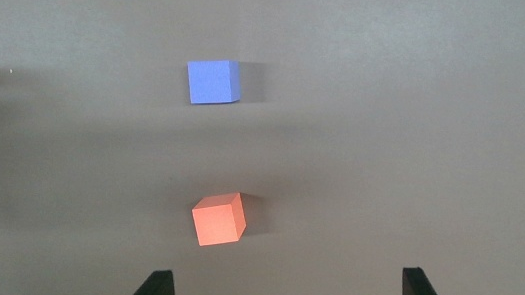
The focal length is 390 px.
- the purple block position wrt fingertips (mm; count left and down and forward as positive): [131, -88, 404]
